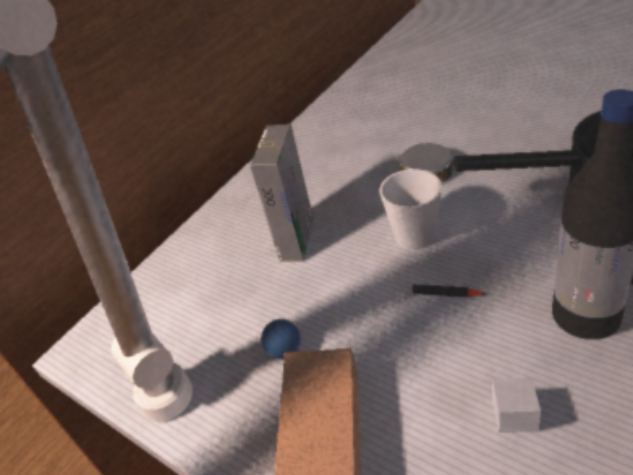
Which is further off, point (582, 161) or the bottle at (601, 227)?
1. the bottle at (601, 227) 2. point (582, 161)
=> 2
In three-dimensional space, how far apart are the ball at (280, 338) and the bottle at (601, 227)?
1. 55cm 2. 81cm 3. 38cm 4. 118cm
=> 3
What is the distance between the camera and the can at (428, 159)?
1. 266cm 2. 96cm 3. 160cm 4. 443cm
=> 2
distance from camera to the ball at (280, 338)?
1. 51cm 2. 73cm
=> 2
what depth is the box at (284, 192) at
1. 21cm 2. 155cm 3. 80cm 4. 41cm
=> 3
In terms of distance to the camera, which is greater: point (583, 201) or point (399, 4)?
1. point (399, 4) 2. point (583, 201)
=> 1
